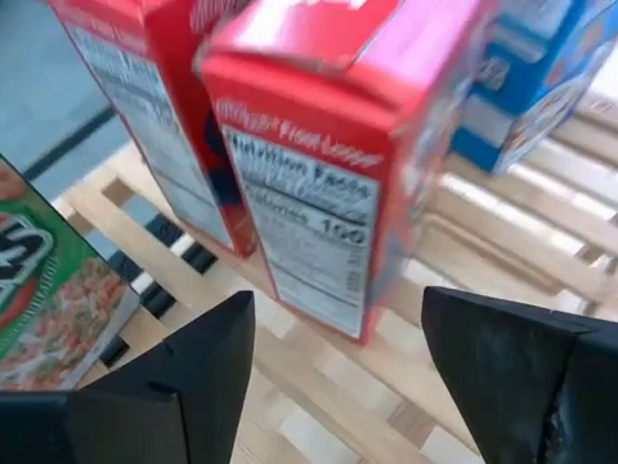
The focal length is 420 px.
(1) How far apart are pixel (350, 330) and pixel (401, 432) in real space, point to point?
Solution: 42 millimeters.
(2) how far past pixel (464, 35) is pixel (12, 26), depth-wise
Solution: 1910 millimeters.
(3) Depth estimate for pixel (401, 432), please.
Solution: 155 millimeters.
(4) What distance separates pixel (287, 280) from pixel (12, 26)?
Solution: 2555 millimeters.
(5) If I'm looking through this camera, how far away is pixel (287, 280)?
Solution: 143 millimeters.
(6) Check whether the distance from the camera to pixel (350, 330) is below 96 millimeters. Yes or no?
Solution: No.
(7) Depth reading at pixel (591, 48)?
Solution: 171 millimeters.
